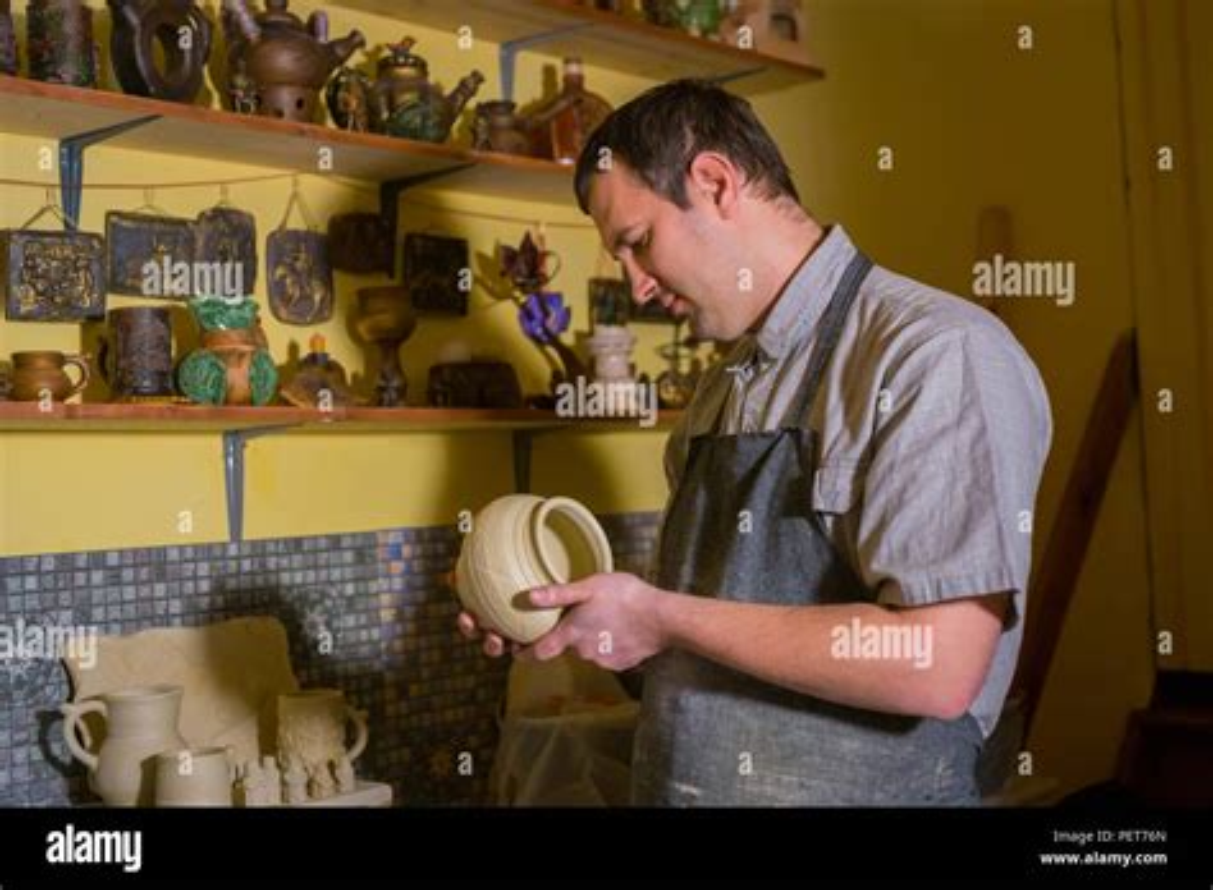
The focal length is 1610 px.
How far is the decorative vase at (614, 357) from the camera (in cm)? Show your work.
Edge pixels: (611, 324), (611, 383)
Real span ≈ 10.7 cm
Span in the image = 383 − 324 = 59 px
Depth = focal length × real span / span in the image = 1610 × 10.7 / 59 = 292.0 cm
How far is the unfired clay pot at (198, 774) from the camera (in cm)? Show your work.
Edge pixels: (154, 778), (235, 778)
Real span ≈ 11.0 cm
Span in the image = 235 − 154 = 81 px
Depth = focal length × real span / span in the image = 1610 × 11.0 / 81 = 218.6 cm
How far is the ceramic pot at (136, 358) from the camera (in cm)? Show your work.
Edge pixels: (136, 306), (136, 398)
Real span ≈ 12.9 cm
Span in the image = 398 − 306 = 92 px
Depth = focal length × real span / span in the image = 1610 × 12.9 / 92 = 225.8 cm
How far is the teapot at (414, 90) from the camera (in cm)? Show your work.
Edge pixels: (377, 58), (469, 103)
Real span ≈ 16.4 cm
Span in the image = √((469 − 377)² + (103 − 58)²) = 102 px
Depth = focal length × real span / span in the image = 1610 × 16.4 / 102 = 258.9 cm
